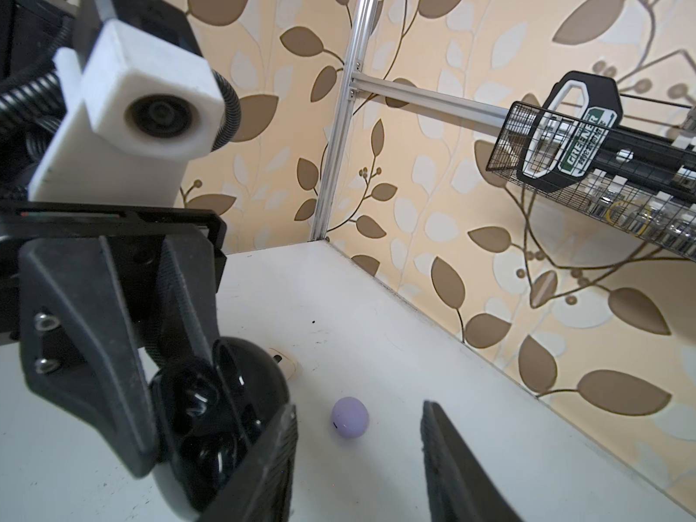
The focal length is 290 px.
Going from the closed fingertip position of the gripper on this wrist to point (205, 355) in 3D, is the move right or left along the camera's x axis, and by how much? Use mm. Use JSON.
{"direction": "left", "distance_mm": 59}

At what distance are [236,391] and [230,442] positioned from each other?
14mm

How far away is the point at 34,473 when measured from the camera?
11.33 inches

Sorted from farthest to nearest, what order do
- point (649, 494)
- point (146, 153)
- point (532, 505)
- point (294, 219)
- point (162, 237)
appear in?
point (294, 219), point (649, 494), point (532, 505), point (162, 237), point (146, 153)

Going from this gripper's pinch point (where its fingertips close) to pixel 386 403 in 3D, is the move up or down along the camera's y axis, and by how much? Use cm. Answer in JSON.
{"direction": "down", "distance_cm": 15.3}

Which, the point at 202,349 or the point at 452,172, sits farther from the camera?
the point at 452,172

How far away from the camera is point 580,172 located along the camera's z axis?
0.348m

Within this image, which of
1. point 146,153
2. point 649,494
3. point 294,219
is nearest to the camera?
point 146,153

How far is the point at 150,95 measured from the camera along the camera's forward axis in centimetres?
9.3

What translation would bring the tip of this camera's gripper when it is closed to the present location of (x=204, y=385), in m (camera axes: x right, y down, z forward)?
(-0.054, -0.006, 0.013)

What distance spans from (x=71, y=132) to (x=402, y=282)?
69.1 cm

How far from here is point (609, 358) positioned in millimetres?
474

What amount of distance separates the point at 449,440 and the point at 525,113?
42.4 centimetres

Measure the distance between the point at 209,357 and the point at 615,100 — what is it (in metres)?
0.454

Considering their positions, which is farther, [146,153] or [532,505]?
[532,505]

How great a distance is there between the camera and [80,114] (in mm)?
100

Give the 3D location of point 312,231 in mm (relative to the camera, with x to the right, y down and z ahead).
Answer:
(-107, -88, 930)

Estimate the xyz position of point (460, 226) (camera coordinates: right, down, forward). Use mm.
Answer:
(244, -69, 621)

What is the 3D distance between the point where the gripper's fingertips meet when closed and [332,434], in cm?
33.2

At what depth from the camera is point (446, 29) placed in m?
0.587

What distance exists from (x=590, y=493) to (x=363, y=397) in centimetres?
33.4

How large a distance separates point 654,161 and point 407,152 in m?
0.452

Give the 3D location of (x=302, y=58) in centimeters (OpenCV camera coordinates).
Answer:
(-10.2, -43.4, 66.4)

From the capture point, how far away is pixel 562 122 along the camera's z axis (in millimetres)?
349

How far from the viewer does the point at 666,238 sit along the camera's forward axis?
11.91 inches

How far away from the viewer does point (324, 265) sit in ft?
2.501

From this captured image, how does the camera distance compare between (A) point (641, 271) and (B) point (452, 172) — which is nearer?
(A) point (641, 271)
